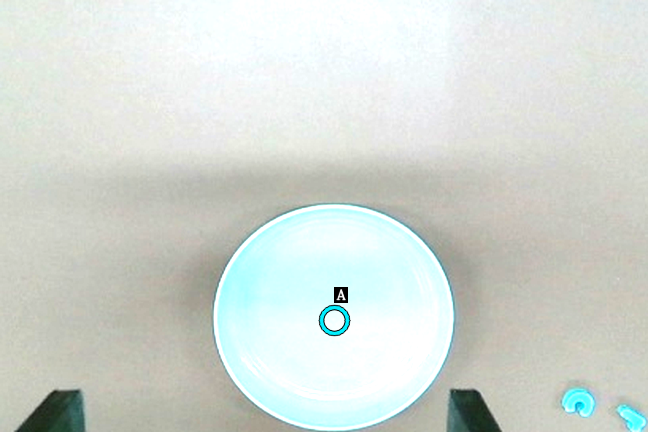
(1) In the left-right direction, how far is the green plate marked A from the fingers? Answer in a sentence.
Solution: The lateral move that lines the hand up with the green plate marked A is 3.4 cm to the right.
